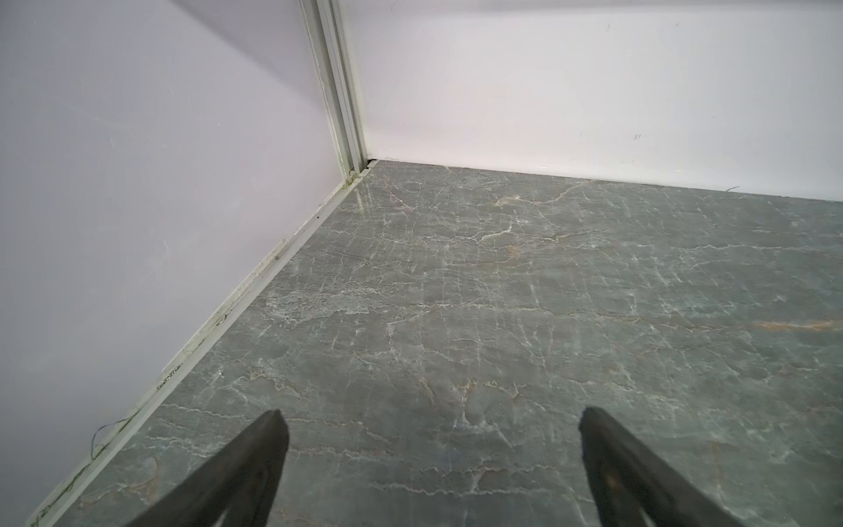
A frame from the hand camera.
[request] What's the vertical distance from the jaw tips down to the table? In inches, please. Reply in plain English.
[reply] I'd estimate 3.9 inches.
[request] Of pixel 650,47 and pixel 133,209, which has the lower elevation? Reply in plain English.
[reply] It's pixel 133,209.
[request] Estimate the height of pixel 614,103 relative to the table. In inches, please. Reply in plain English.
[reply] It's 2.9 inches up.
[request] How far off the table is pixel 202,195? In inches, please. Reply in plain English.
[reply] Its height is 2.5 inches.
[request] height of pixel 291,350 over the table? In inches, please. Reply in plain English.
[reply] Its height is 0.0 inches.
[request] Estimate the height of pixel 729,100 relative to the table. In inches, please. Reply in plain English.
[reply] Its height is 3.1 inches.
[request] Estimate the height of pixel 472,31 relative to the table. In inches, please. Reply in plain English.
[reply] It's 5.7 inches up.
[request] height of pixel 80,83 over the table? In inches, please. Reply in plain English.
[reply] It's 6.4 inches up.
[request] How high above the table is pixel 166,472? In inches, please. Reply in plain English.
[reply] Its height is 0.0 inches.
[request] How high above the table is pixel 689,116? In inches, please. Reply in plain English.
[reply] It's 2.5 inches up.
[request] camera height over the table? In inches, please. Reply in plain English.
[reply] It's 7.8 inches up.
